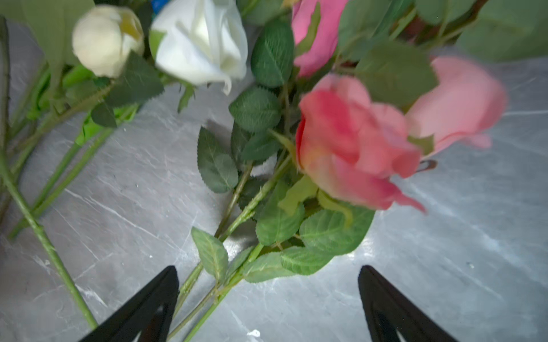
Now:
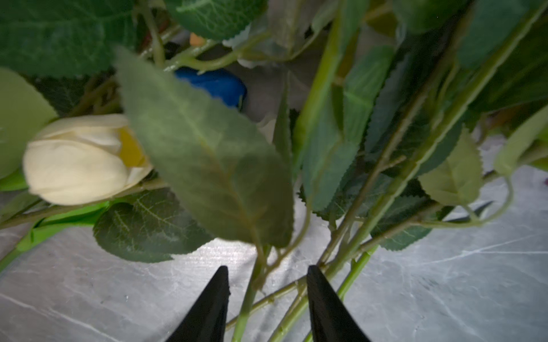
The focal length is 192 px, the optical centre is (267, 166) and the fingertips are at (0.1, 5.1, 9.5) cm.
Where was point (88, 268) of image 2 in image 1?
[112, 162]
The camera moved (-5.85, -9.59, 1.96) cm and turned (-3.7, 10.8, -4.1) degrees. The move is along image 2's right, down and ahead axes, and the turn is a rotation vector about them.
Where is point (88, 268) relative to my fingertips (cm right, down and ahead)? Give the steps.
Same point in image 1: (112, 162)
Lens distortion: small
Without the rotation = (112, 162) rotated by (3.7, -10.8, 4.1) degrees = (41, 133)
Shift in y = 133 − 268 = -135 px
Pixels from centre = 133 − 166 = -33 px
Depth = (focal length × move down − pixels from centre × move ahead) ÷ shift = (192 × (-9.59) − (-33) × 1.96) ÷ (-135) = (-1841.28 − (-64.68)) ÷ (-135) = -1776.6 ÷ (-135) = 13.2 cm
Right of the camera ≈ -12.3 cm
Down from the camera ≈ 6.5 cm
From the fingertips = (right, down, depth) − fingertips = (-12.3, 6.5, 13.2) − (0.1, 5.1, 9.5) = (-12.4, 1.4, 3.7) cm
Between the fingers? no
